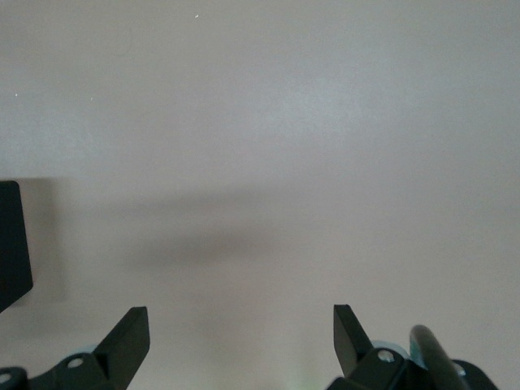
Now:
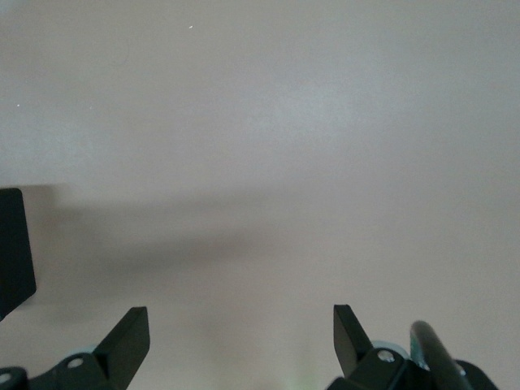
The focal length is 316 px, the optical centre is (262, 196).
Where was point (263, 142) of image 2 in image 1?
[270, 137]
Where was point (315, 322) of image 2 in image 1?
[320, 323]
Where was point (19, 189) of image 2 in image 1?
[16, 182]
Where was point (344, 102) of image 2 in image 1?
[355, 97]
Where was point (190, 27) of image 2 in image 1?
[196, 16]
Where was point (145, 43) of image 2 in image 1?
[149, 32]
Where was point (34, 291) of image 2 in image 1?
[30, 288]
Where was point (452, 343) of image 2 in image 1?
[459, 347]
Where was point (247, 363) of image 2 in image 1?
[249, 365]
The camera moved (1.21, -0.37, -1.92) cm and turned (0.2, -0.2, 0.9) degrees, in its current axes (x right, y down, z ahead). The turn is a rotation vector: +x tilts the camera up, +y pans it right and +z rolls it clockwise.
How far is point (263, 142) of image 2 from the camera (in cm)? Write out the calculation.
Match in image 1: (270, 137)
Lens distortion: small
Without the rotation = (270, 137) rotated by (-0.2, 0.2, -0.9) degrees = (270, 138)
Parallax in x = 270 - 263 = 7 px, too small to triangulate
Depth by eye ~ 59.8 cm
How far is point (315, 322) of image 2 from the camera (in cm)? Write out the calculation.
Match in image 1: (320, 323)
Lens distortion: small
Without the rotation = (320, 323) rotated by (-0.2, 0.2, -0.9) degrees = (323, 323)
Parallax in x = 323 - 315 = 8 px, too small to triangulate
Depth by eye ~ 65.3 cm
